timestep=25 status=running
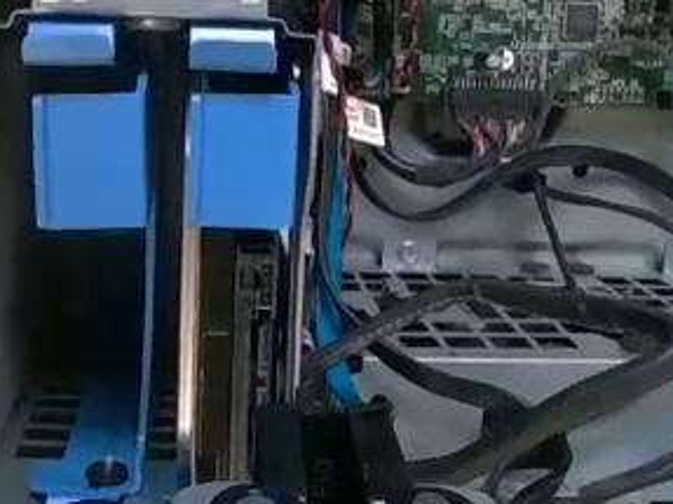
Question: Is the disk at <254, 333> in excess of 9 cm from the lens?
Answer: Yes.

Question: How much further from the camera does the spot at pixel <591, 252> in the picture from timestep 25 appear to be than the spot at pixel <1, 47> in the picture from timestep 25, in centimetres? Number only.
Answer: 18.3

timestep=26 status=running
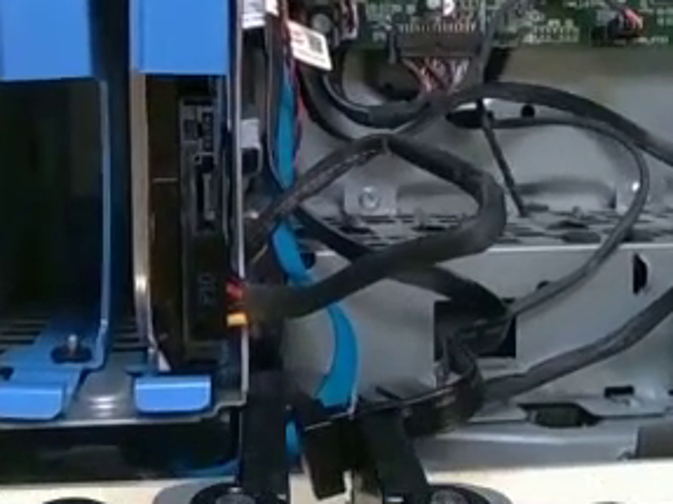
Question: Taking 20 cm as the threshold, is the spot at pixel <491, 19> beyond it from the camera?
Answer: Yes.

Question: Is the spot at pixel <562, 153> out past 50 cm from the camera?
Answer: No.

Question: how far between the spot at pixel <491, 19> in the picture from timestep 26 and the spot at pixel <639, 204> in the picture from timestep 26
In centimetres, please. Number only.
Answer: 8.4

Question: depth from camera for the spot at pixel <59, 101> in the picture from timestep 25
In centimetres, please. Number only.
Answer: 16.9

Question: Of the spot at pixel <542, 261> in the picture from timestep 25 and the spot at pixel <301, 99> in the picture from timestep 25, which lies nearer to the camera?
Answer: spot at pixel <301, 99> in the picture from timestep 25

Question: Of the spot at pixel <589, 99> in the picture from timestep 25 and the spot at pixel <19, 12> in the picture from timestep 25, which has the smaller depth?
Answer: spot at pixel <19, 12> in the picture from timestep 25

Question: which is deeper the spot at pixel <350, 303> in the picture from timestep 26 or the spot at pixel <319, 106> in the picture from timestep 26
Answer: spot at pixel <319, 106> in the picture from timestep 26

